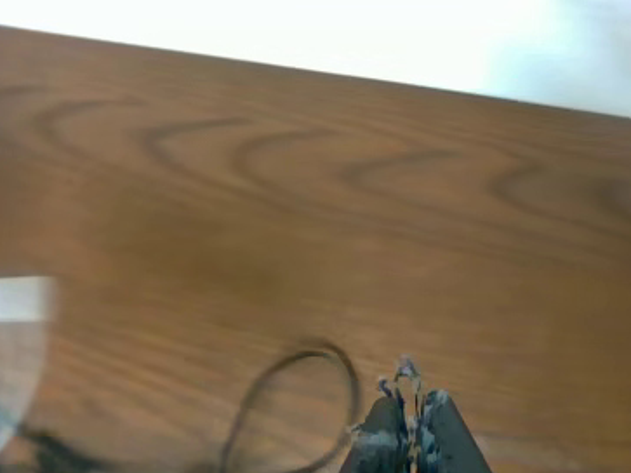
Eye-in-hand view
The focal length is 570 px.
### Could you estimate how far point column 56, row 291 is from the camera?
About 0.526 meters.

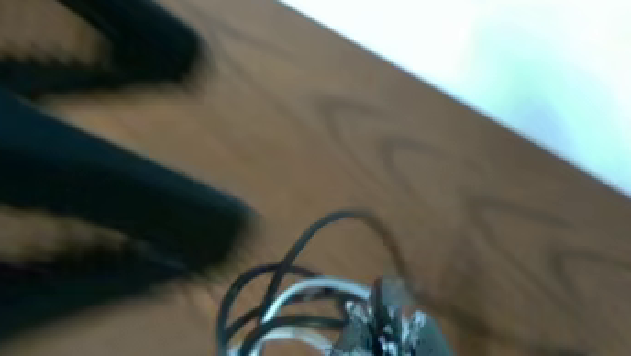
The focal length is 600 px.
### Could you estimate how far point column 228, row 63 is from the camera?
About 0.716 meters.

